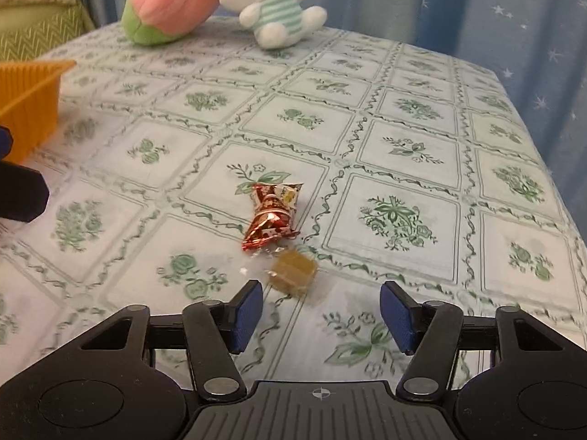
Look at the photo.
> Before I do anything, I need to know how wide the small brown sweet at (292, 272) is. Report lengths in centimeters.
About 2.1 cm.
> Compute the depth of the small brown sweet at (292, 272) in camera coordinates. Report lengths in centimeters.
About 17.2 cm.
> what's the real distance the small brown sweet at (292, 272) to the red-wrapped candy at (274, 200)
Report lengths in centimeters.
About 5.0 cm.
> Find the distance between the red-wrapped candy and the camera. Report lengths in centimeters.
About 20.2 cm.
